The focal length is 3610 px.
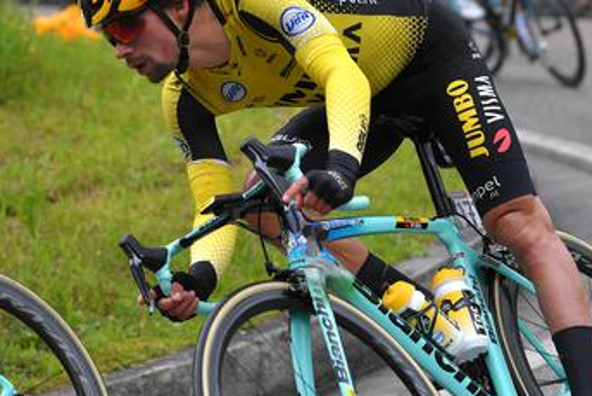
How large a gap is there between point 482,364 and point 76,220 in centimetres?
731

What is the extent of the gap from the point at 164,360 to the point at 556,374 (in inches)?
120

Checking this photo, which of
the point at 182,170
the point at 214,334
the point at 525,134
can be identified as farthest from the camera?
the point at 525,134

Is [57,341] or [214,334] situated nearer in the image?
[214,334]

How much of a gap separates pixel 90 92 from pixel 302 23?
1363 cm

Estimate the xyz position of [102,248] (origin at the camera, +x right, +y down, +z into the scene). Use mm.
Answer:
(-892, 231, 16623)

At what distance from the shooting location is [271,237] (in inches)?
410

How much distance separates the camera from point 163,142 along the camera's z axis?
21025 millimetres

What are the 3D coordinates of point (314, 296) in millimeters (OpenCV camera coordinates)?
(50, 259, 9486)

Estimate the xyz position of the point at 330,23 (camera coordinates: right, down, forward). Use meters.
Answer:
(0.10, -0.50, 10.34)

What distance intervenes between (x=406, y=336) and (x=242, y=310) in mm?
774

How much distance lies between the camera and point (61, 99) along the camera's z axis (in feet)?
75.2

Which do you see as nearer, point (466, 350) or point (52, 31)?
point (466, 350)

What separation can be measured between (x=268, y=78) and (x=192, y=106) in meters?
0.49

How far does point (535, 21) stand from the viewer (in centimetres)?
3084

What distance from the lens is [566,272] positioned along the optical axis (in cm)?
1057

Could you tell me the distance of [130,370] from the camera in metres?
13.3

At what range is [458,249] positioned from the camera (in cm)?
1076

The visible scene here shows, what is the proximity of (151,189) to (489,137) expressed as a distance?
861cm

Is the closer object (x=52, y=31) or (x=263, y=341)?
(x=263, y=341)

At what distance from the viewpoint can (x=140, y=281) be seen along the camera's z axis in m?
9.68

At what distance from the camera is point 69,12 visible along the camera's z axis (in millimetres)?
30673

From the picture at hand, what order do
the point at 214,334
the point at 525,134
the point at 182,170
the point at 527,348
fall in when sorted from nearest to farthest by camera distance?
the point at 214,334, the point at 527,348, the point at 182,170, the point at 525,134
